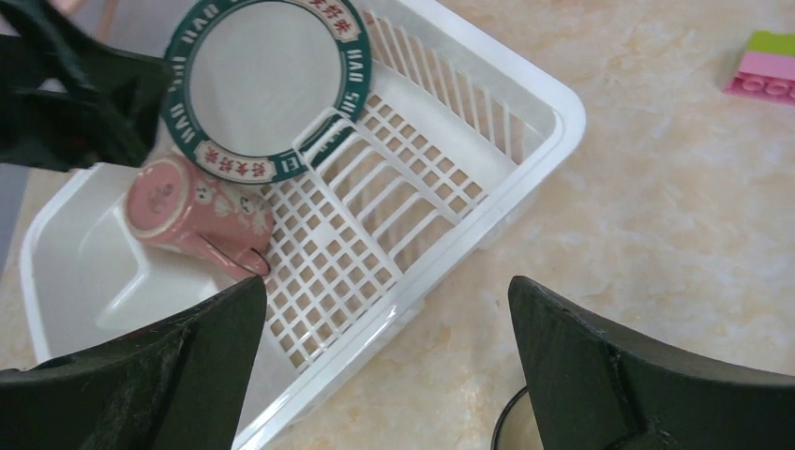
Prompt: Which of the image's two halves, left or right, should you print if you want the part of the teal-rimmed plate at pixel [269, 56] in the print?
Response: left

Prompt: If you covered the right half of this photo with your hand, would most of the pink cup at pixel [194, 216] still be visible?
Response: yes

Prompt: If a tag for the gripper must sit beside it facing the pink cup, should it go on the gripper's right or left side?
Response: left

